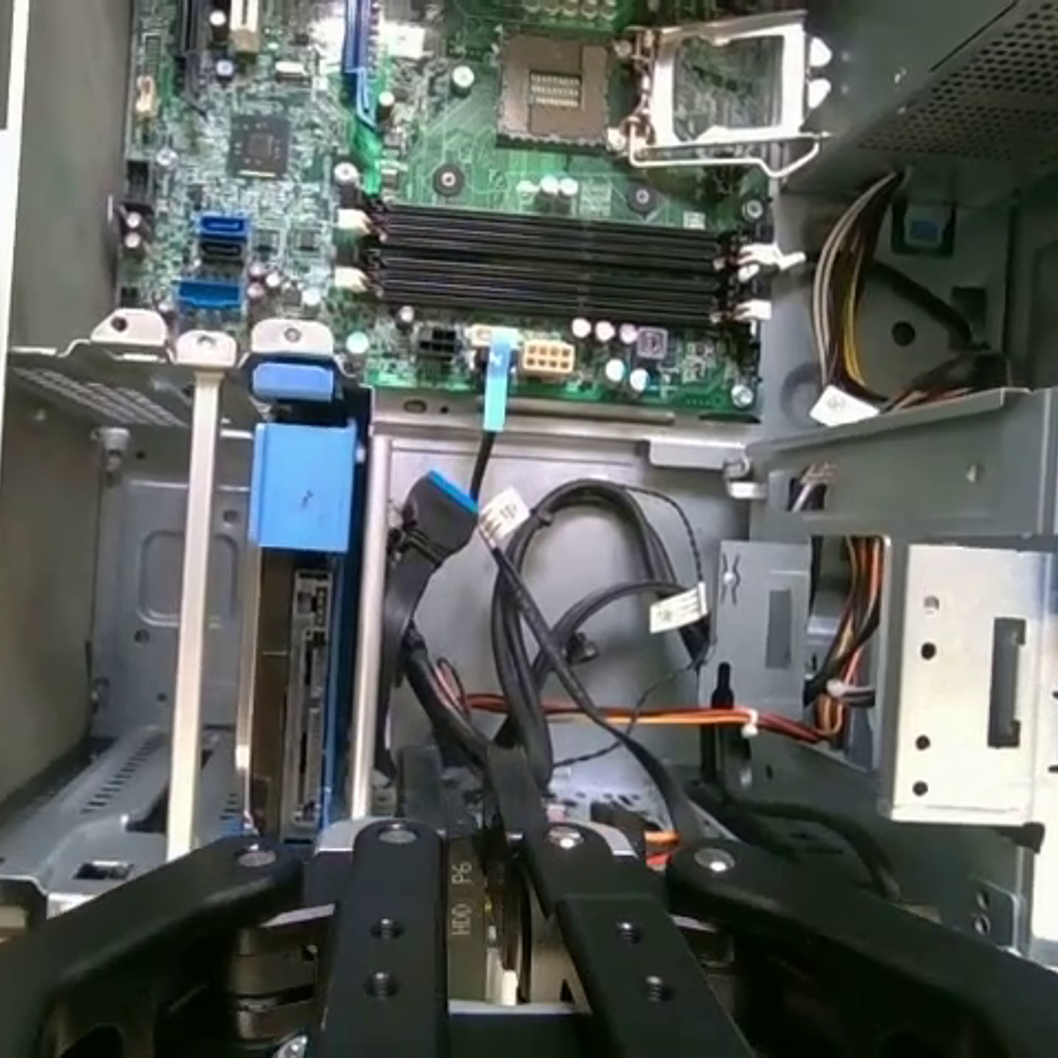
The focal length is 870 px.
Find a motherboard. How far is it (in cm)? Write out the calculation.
Pixel: (395, 175)
Edge pixels: (126, 171), (768, 211)
Size in pixels = sqrt((768 - 126)^2 + (211 - 171)^2) = 643 px
Real size ≈ 24.2 cm
Depth = focal length * real size / size in pixels = 870 * 24.2 / 643 = 32.7 cm
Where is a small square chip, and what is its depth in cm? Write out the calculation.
Pixel: (258, 142)
Edge pixels: (260, 115), (260, 177)
Size in pixels = 177 - 115 = 62 px
Real size ≈ 2.3 cm
Depth = focal length * real size / size in pixels = 870 * 2.3 / 62 = 32.3 cm
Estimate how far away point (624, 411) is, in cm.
34.1
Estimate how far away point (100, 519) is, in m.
0.332
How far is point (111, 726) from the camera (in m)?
0.335
